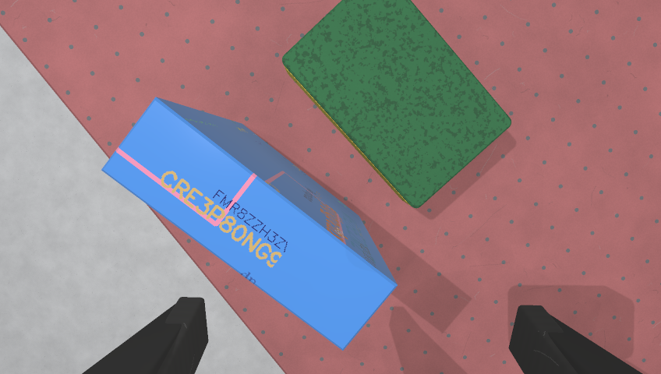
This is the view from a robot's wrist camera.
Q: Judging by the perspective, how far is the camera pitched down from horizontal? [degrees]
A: 84°
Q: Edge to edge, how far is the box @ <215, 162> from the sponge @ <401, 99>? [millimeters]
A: 27mm
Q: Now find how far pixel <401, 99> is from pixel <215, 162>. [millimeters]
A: 125mm
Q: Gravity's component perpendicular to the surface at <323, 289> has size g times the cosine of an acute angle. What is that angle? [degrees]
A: 0°
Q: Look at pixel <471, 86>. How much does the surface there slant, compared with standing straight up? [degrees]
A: 90°
